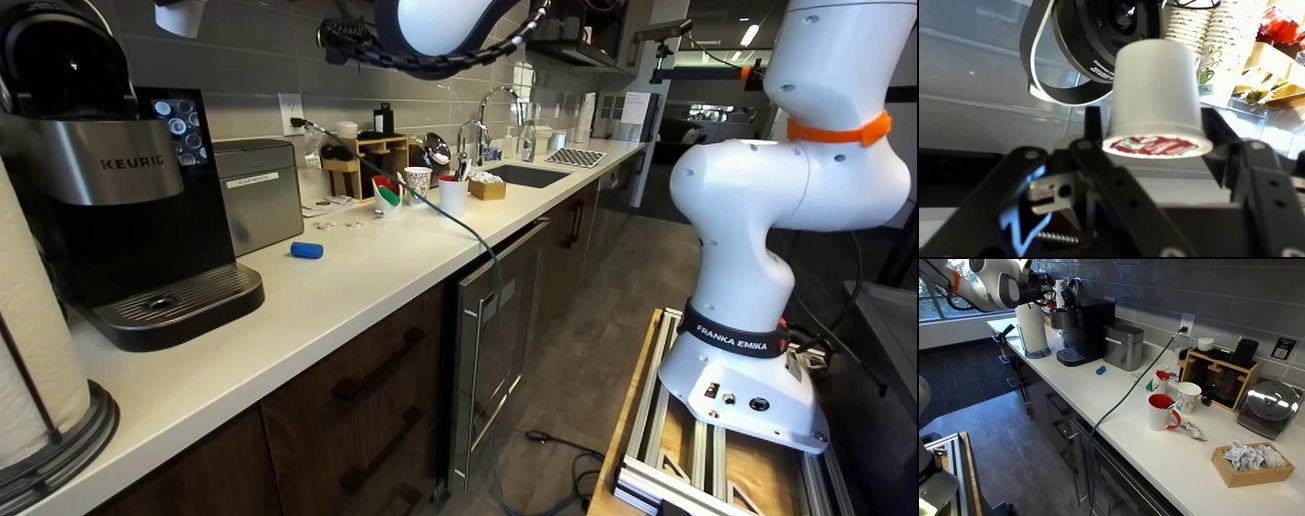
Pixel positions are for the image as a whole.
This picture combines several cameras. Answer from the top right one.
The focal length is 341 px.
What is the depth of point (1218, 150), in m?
0.140
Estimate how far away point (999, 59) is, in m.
0.614
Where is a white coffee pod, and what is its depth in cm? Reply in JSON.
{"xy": [1155, 85], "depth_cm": 14.6}
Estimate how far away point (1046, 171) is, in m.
0.116
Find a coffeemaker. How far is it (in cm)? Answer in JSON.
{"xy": [1093, 39], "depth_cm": 26.6}
